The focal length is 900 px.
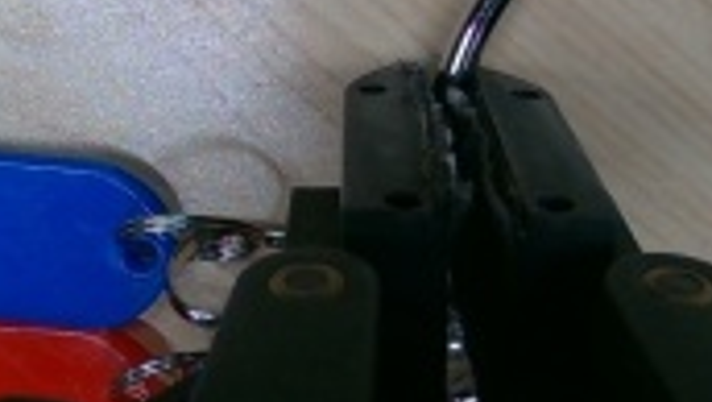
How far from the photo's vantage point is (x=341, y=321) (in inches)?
2.63

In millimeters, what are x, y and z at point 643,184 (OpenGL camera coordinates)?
(35, 2, -108)

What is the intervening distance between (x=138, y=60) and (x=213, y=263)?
0.027m

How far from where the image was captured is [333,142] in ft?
0.353

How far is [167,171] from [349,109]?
34 mm

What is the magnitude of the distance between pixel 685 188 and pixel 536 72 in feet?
0.077

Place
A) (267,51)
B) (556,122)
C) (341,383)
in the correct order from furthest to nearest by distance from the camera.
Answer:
1. (267,51)
2. (556,122)
3. (341,383)

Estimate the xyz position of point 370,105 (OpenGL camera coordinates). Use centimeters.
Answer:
(0.1, 0.9, -8.4)

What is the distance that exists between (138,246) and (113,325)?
11 mm

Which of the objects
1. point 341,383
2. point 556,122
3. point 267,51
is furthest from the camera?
point 267,51

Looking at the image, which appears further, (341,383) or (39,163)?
(39,163)

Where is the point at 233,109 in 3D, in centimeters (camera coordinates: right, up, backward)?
(-1.4, 1.1, -10.6)

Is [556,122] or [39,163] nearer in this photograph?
[556,122]

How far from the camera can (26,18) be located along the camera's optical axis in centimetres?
10.3

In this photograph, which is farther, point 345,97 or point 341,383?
point 345,97

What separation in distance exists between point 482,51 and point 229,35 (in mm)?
29

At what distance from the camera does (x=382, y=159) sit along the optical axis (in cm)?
7.8

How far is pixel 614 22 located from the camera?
0.100 meters

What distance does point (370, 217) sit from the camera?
0.240ft

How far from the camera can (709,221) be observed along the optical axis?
0.359 feet

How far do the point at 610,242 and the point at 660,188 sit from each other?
0.127 feet

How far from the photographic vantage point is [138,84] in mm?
106

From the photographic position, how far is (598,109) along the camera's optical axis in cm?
10.4
